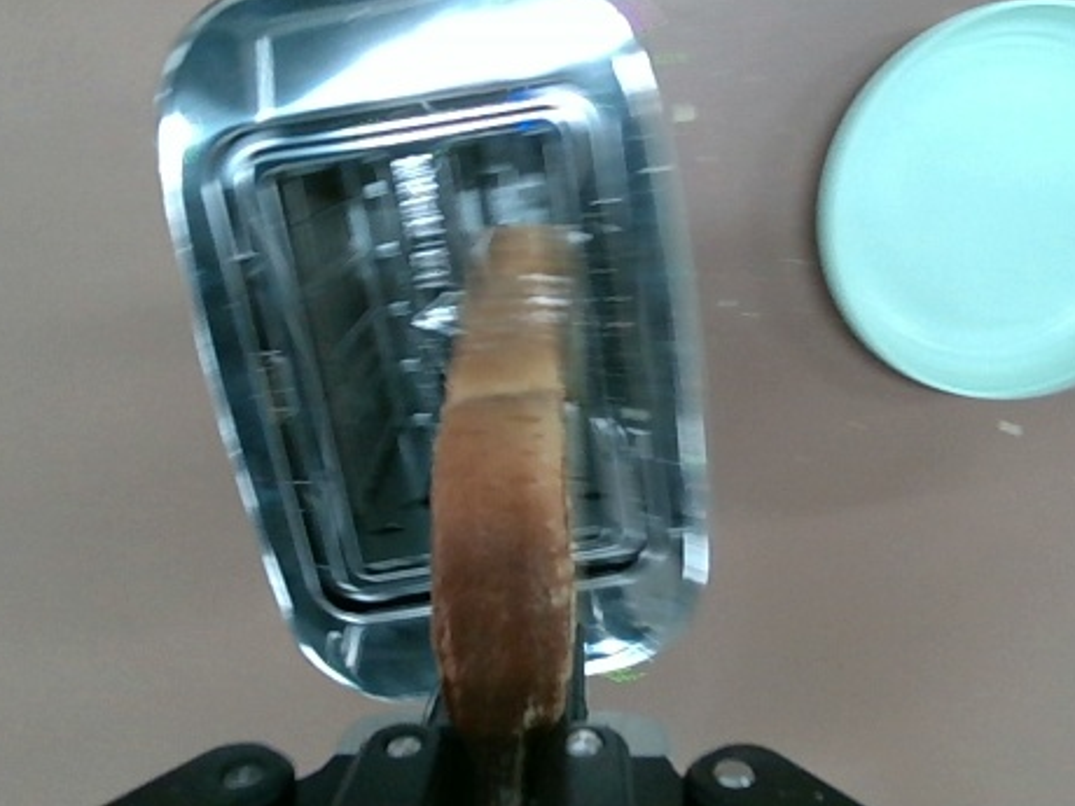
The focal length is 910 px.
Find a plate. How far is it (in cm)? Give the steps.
Position in the image: (1020, 218)
Opposite edges: (1022, 1), (1022, 395)
Apparent size = 395 − 1 = 394 px
Physical size ≈ 19.8 cm
Depth = focal length × physical size ÷ apparent size = 910 × 19.8 ÷ 394 = 45.7 cm
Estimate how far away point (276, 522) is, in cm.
29.0
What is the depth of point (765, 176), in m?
0.458
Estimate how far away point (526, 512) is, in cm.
12.2
